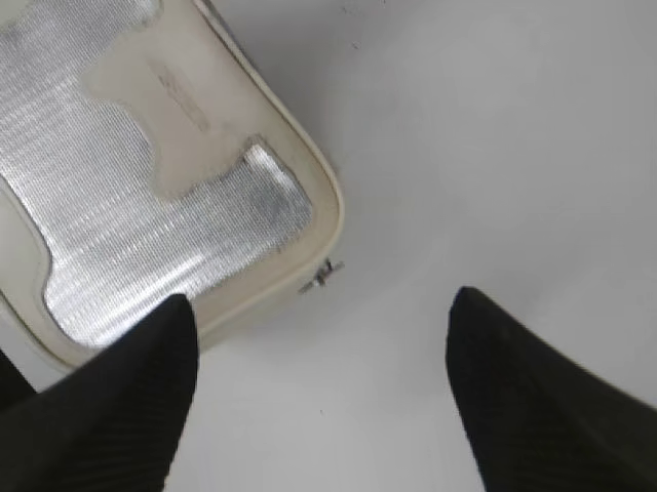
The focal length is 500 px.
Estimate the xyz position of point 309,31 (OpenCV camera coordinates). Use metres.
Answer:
(-0.015, -0.142, 0.364)

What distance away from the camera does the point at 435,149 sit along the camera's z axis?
353mm

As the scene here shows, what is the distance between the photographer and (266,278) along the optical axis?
20.8cm

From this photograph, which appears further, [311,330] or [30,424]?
[311,330]

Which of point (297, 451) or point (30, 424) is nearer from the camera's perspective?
point (30, 424)

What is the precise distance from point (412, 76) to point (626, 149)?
0.518 feet

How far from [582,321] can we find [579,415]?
11.80 inches

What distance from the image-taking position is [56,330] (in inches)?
7.95

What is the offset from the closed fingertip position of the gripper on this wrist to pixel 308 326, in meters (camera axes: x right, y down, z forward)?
(-0.014, 0.040, 0.213)

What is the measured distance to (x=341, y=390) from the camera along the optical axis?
12.92 inches

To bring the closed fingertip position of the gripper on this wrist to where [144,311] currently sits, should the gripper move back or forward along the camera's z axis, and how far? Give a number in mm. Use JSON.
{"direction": "forward", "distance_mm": 81}

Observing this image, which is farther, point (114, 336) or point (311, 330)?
point (311, 330)

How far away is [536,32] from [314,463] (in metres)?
0.335

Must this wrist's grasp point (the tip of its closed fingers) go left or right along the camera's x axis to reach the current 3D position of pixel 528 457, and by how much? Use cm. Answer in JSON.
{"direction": "right", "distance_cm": 3.3}

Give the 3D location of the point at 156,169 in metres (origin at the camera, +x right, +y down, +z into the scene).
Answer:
(-0.075, -0.025, 0.216)

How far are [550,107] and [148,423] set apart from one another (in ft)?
1.142

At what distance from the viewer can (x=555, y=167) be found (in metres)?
0.352

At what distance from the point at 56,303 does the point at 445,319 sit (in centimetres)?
23.0

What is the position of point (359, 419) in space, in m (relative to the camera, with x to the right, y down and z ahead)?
(0.019, 0.124, 0.326)

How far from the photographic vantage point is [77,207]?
211mm

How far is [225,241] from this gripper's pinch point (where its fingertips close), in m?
0.096

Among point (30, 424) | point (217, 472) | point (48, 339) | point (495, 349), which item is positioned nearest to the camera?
point (30, 424)

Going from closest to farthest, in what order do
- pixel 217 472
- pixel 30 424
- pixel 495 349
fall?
pixel 30 424 < pixel 495 349 < pixel 217 472

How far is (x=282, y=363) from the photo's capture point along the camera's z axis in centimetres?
33.0

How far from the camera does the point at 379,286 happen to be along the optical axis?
1.110 ft

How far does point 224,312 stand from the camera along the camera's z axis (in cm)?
20.5

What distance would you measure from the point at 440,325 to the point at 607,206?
14.2 cm
